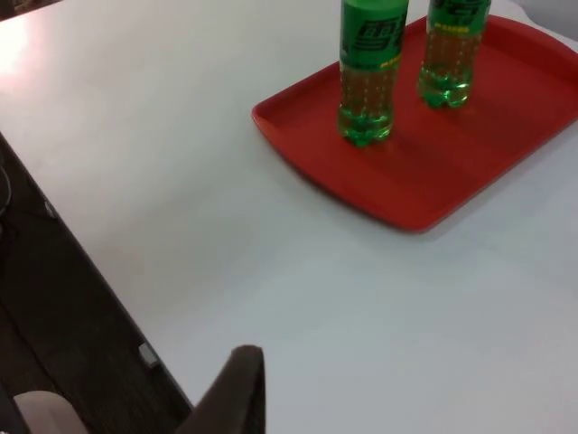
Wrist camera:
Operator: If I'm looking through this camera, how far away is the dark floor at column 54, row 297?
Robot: 148.1 centimetres
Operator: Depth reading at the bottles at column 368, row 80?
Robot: 54.5 centimetres
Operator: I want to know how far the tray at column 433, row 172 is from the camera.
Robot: 57.0 centimetres
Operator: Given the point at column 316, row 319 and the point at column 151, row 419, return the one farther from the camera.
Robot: The point at column 151, row 419
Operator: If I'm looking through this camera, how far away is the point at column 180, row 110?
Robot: 66.5 centimetres
